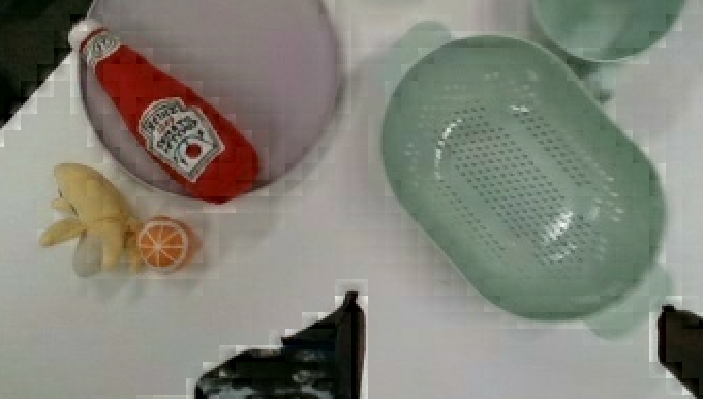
Question: What depth would a depth sensor at the camera report for pixel (377, 141)? No need to be exact.
Answer: 57 cm.

Question: From the viewpoint of this shot, is the strainer at pixel (524, 176) under 33 cm away?
Answer: Nope.

Question: What's the camera depth reading for pixel (172, 42)? No need to be exact.
Answer: 58 cm.

Question: the depth at pixel (474, 242)? No need to be exact.
Answer: 53 cm.

Question: What distance separates the strainer at pixel (524, 176) from pixel (615, 145)? No need to be exact.
Answer: 8 cm.

Question: How much distance separates the camera from pixel (491, 46)? No need to be exact.
Answer: 50 cm.

